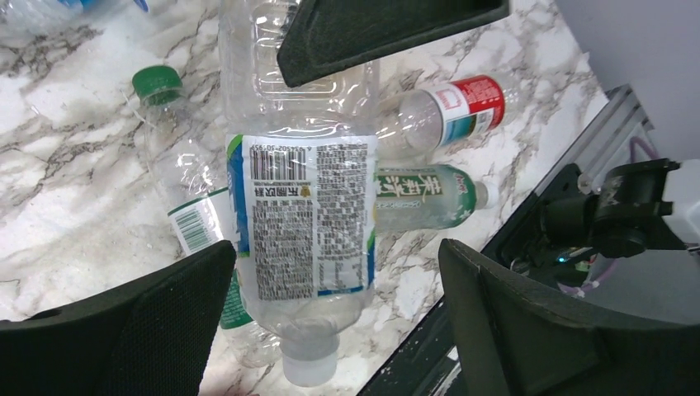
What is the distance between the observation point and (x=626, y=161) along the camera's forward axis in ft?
1.84

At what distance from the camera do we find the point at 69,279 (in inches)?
9.92

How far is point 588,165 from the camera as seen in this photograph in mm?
520

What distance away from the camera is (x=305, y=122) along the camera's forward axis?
0.14 m

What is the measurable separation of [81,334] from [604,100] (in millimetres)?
692

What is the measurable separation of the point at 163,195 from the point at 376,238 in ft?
0.64

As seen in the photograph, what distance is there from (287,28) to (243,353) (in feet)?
0.85

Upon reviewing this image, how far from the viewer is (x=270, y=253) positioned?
0.14 m

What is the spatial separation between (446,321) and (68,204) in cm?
35.6

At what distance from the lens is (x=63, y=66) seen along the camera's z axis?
0.868 feet

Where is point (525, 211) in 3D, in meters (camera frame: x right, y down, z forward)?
(0.220, 0.012, 0.456)

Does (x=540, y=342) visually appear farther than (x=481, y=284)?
No

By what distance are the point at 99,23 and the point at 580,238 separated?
50.8 cm

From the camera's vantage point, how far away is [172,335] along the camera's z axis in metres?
0.10

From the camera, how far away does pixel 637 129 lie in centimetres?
58.3

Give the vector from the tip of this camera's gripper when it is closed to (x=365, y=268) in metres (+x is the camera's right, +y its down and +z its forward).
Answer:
(0.012, 0.010, 0.007)

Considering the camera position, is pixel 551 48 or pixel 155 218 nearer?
pixel 155 218

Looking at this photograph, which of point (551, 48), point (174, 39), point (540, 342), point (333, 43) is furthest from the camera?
point (551, 48)

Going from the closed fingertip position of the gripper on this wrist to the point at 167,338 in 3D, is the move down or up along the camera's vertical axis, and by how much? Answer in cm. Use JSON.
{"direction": "down", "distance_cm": 1.8}

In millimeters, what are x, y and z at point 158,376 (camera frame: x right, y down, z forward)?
(-50, 45, 91)

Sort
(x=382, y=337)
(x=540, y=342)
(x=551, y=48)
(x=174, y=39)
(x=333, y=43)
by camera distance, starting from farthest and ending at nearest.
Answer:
(x=551, y=48), (x=382, y=337), (x=174, y=39), (x=333, y=43), (x=540, y=342)

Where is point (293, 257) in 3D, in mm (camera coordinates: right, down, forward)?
(-24, 23, 146)

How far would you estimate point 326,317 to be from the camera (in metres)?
0.16

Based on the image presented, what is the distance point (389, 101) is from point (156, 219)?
0.24 metres

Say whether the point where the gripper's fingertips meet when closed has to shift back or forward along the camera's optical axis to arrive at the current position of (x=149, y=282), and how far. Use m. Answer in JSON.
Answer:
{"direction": "back", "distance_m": 0.054}

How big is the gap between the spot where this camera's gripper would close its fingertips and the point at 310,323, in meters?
0.04

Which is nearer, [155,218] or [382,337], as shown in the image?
[155,218]
